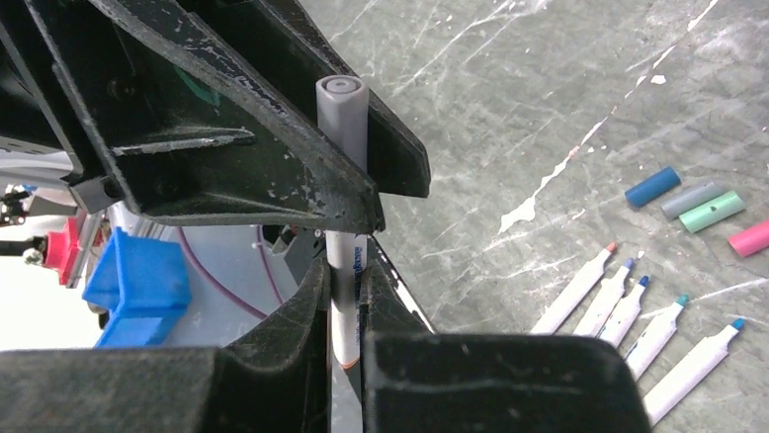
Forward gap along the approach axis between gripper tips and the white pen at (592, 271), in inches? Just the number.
3

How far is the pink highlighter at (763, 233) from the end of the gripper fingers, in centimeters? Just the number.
24

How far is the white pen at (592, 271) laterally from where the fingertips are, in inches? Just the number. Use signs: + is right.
6

